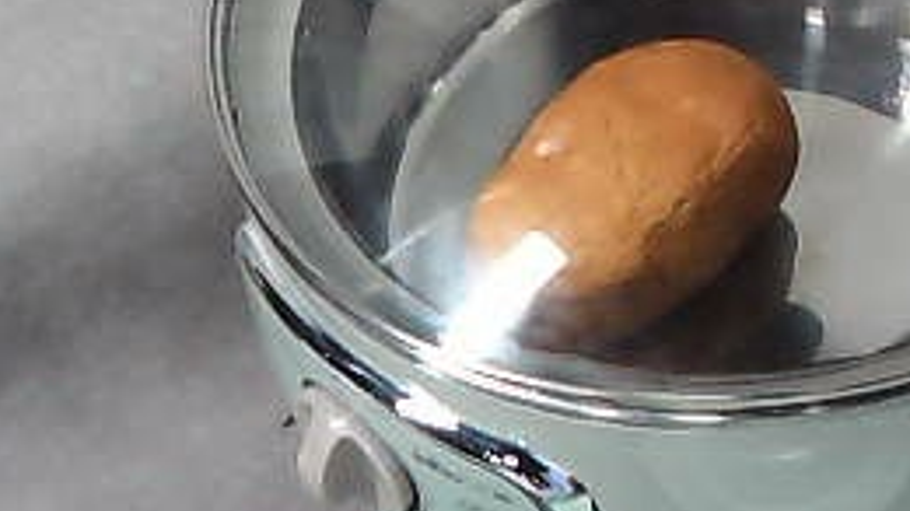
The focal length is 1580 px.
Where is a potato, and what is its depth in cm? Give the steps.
Location: (656, 166)
Opposite edges: (560, 96), (708, 282)
Size in pixels = √((708 − 560)² + (282 − 96)²) = 238 px
Physical size ≈ 5.9 cm
Depth = focal length × physical size / size in pixels = 1580 × 5.9 / 238 = 39.2 cm
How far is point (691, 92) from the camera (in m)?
0.382
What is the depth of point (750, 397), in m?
0.306
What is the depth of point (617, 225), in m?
0.376
